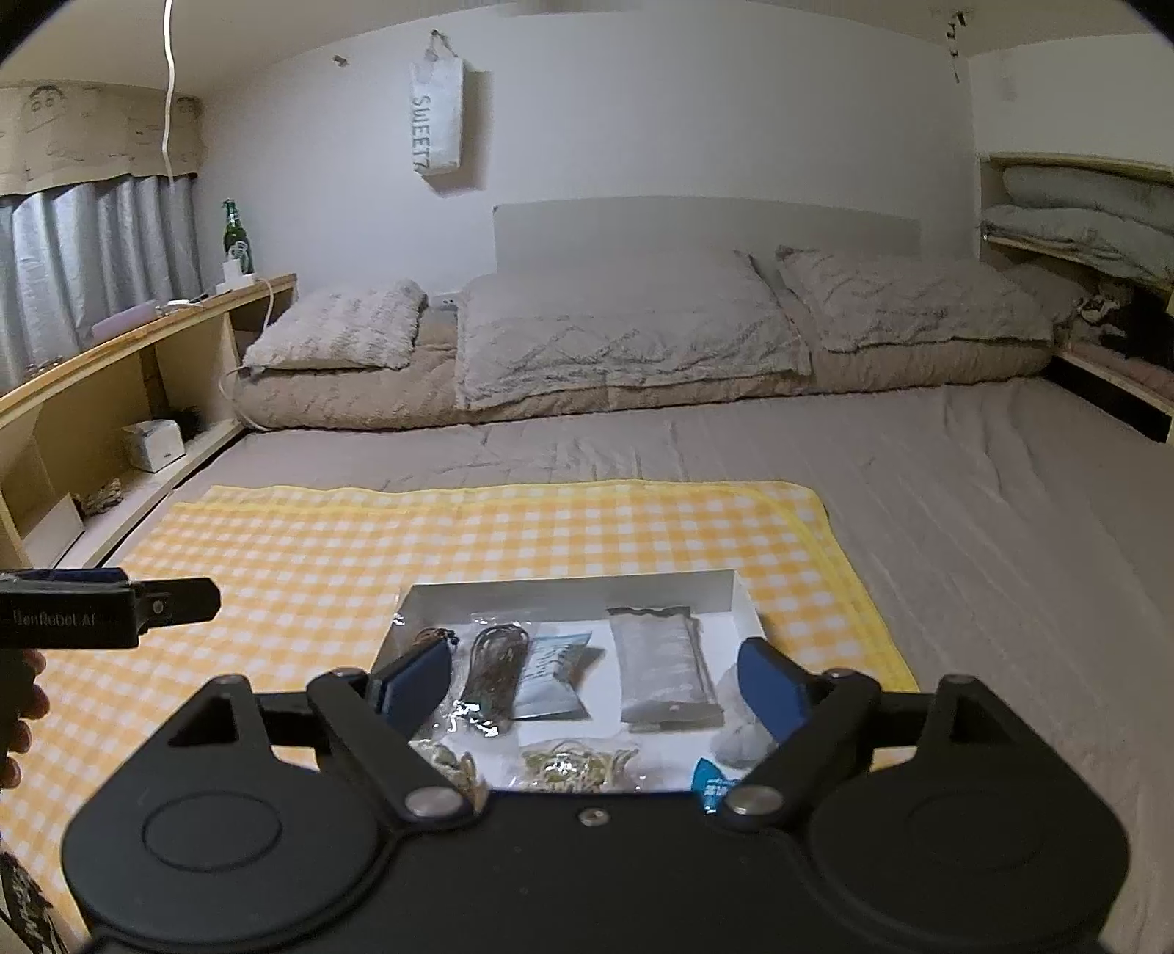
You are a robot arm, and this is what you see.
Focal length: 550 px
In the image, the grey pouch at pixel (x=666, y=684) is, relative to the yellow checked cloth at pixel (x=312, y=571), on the right.
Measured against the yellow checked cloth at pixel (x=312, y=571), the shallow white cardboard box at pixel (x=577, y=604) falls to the right in the image.
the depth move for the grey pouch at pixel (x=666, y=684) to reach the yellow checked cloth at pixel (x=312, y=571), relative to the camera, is farther
